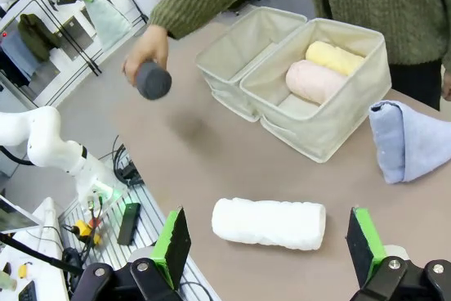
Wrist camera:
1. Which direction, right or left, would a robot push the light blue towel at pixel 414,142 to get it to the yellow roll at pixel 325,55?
Left.
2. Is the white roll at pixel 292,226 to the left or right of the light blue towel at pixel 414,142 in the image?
Left.
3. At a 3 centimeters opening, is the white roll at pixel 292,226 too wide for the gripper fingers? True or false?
True.
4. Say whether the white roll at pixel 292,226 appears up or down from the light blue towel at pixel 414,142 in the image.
Down.
